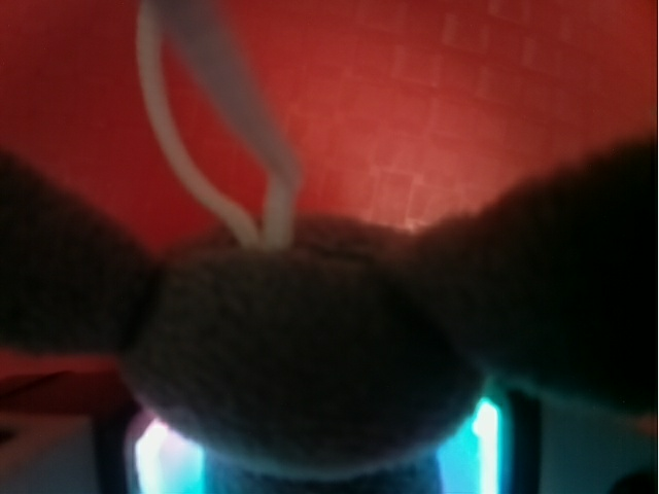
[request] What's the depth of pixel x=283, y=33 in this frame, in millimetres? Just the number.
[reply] 78
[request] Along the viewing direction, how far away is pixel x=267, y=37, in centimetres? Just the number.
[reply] 7.8
